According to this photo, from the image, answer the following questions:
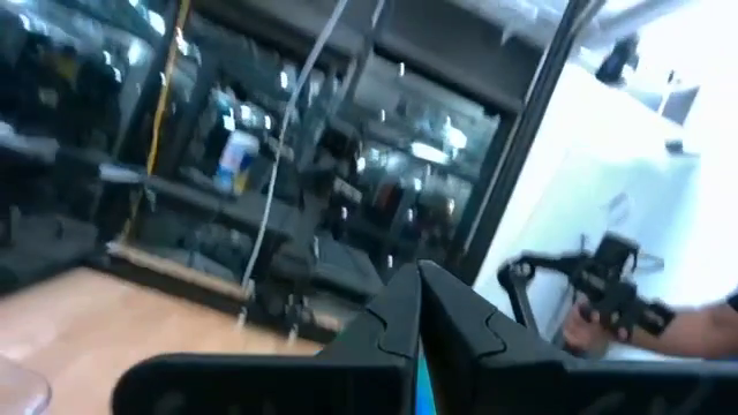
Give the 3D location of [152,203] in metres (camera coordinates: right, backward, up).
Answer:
(-0.638, -1.076, 0.024)

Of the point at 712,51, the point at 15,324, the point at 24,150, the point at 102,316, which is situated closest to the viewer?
the point at 15,324

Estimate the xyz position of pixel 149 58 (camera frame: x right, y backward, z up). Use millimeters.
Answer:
(-1860, -3080, 1280)

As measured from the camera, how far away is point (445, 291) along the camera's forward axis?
0.271 feet

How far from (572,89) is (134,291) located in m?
2.921

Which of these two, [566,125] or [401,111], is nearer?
[566,125]

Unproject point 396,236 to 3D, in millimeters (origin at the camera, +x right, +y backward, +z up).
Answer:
(254, -4033, -272)

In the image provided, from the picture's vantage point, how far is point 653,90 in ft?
9.511

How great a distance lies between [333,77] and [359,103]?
38.9 cm

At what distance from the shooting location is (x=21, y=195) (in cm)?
273.1

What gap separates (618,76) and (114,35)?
4.074 metres

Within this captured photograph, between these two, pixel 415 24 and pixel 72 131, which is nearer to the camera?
pixel 72 131

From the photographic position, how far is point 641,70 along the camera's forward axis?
2875 mm

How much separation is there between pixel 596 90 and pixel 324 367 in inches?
127.33

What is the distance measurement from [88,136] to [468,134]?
3.502 meters

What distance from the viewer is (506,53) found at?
368.7 cm

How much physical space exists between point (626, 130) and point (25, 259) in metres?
3.269

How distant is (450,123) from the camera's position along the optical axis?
393.7 centimetres

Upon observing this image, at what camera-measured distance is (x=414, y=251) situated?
4063mm

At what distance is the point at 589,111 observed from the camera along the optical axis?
2680 mm

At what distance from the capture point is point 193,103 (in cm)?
110.1

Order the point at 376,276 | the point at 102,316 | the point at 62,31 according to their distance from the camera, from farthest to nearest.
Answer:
1. the point at 62,31
2. the point at 376,276
3. the point at 102,316
